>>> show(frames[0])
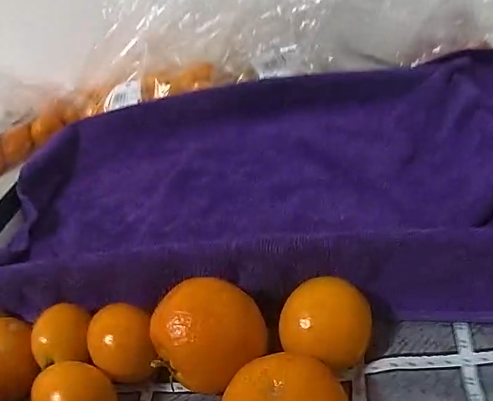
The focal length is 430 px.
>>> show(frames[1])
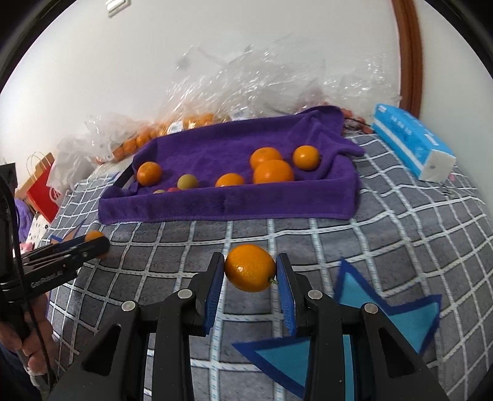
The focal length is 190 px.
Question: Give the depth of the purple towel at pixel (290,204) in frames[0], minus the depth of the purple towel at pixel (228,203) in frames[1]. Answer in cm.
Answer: 4.2

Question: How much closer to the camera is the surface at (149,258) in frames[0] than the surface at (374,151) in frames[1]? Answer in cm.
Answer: 7.2

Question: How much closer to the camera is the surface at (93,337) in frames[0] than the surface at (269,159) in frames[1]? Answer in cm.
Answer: 6.4

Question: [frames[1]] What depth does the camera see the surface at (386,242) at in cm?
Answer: 13.7

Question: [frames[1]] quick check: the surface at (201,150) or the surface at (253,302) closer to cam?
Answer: surface at (253,302)

